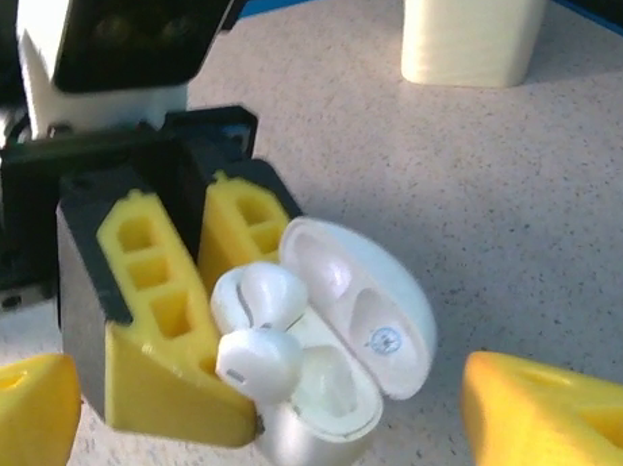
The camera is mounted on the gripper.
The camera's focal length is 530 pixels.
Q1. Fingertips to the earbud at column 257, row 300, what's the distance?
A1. 26 mm

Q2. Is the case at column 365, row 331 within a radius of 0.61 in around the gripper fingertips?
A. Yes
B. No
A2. B

